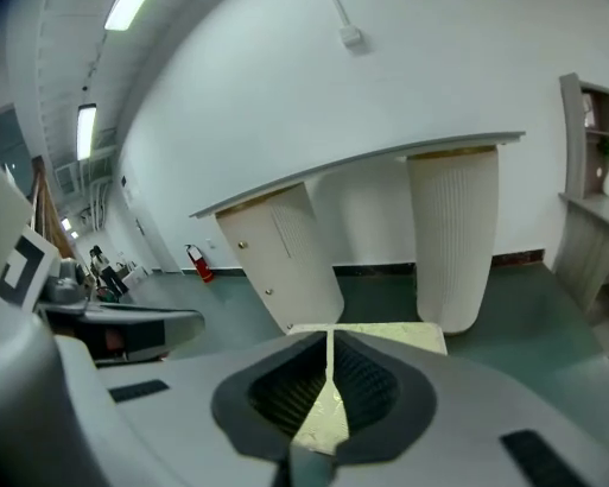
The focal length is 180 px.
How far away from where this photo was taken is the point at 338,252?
1131 millimetres

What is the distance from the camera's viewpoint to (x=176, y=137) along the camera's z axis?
125.9 centimetres

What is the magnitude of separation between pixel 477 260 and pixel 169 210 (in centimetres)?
256.2

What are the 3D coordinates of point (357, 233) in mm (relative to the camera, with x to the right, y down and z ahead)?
(312, -59, 1011)

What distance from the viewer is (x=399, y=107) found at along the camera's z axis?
1.996ft

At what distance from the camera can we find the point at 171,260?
2485 mm

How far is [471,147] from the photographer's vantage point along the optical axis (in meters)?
0.275

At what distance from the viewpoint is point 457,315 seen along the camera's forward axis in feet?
1.622

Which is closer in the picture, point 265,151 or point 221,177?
point 265,151

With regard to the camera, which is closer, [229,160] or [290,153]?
[290,153]

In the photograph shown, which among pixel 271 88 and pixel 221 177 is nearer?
pixel 271 88

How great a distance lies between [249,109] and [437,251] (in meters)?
1.189

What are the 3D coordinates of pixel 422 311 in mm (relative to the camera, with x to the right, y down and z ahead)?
(494, 299, 639)

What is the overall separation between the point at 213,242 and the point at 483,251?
1944mm

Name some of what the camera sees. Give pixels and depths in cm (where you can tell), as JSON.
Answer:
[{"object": "dressing table", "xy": [456, 219], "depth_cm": 37.2}, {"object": "stool", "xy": [423, 337]}]

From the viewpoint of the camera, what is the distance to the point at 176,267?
2.523 metres

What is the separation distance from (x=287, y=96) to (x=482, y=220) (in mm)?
1019

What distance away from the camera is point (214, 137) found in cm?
109.9
